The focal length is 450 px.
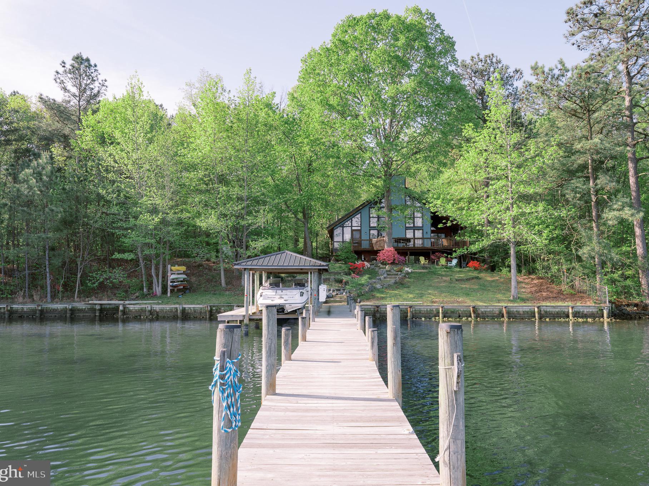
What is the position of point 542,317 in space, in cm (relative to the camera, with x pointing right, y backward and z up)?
(1262, -2566, -431)

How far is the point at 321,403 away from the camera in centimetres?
737

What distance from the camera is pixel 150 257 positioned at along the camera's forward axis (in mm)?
37333

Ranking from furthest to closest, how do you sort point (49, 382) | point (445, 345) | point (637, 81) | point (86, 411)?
point (637, 81)
point (49, 382)
point (86, 411)
point (445, 345)

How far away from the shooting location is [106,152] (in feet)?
112

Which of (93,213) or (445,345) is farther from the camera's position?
(93,213)

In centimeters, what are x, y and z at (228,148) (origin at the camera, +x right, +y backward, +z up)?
(-695, -3296, 689)

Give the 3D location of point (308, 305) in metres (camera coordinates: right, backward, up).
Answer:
(-0.70, -19.89, -2.78)

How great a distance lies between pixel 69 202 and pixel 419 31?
1146 inches

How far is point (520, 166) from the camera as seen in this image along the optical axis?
3004 centimetres

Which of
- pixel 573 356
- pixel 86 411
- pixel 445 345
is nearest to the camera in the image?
pixel 445 345

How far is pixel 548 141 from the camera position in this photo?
29.6 m

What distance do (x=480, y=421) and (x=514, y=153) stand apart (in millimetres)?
24315

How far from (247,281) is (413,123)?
20.2 meters

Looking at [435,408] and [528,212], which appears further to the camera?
[528,212]

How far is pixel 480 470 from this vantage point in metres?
6.80

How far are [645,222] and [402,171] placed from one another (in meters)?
17.7

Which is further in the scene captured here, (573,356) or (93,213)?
(93,213)

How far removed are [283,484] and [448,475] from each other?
5.33ft

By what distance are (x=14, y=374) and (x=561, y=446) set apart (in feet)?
47.1

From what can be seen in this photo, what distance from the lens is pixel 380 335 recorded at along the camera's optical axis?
20700 mm

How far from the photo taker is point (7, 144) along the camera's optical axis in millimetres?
34098

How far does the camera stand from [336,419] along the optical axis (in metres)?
6.51
